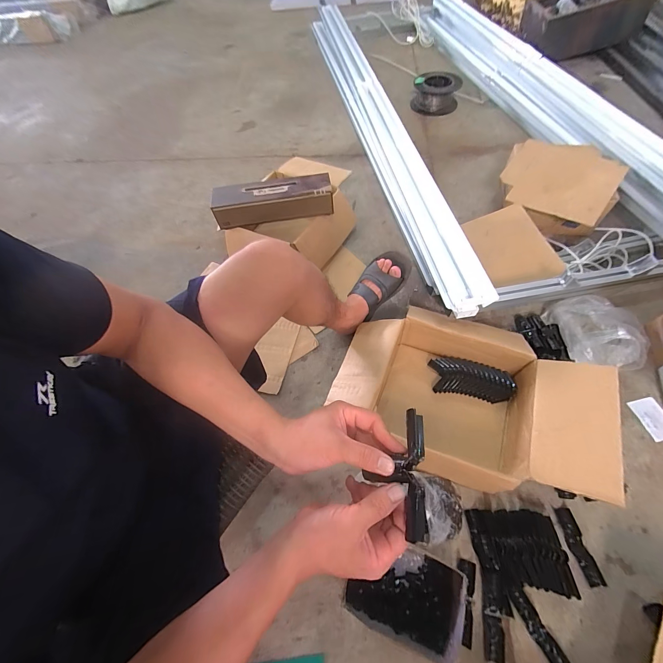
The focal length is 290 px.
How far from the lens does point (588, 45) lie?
5.783 ft

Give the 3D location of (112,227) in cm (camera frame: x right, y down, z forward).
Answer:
(-98.9, -46.9, 132.2)

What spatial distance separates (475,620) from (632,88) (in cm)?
268.4

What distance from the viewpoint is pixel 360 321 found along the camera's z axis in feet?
2.571

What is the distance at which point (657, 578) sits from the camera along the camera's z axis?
1.871 feet

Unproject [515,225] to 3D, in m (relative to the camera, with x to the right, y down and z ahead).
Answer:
(0.596, -0.342, 0.944)

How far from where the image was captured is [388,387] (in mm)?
807

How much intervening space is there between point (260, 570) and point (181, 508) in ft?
0.686

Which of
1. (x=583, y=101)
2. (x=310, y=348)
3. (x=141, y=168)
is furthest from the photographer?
(x=141, y=168)

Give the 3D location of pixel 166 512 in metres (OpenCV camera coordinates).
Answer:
(-0.238, 0.262, 0.421)

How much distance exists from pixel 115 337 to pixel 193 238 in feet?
3.246

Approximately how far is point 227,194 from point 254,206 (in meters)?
0.113

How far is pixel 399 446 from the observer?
1.083 ft

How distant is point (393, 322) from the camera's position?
2.456ft

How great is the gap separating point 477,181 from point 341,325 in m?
0.969

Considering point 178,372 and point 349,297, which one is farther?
point 349,297

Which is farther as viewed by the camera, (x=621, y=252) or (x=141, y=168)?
(x=141, y=168)

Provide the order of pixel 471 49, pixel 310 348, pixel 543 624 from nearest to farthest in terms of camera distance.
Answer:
pixel 543 624 → pixel 310 348 → pixel 471 49

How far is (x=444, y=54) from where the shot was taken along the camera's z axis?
182.3 centimetres

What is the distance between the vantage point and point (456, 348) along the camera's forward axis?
768 millimetres

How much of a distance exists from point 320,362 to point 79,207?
4.947 ft

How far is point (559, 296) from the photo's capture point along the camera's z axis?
30.20 inches

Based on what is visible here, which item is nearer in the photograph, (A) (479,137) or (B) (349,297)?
(B) (349,297)
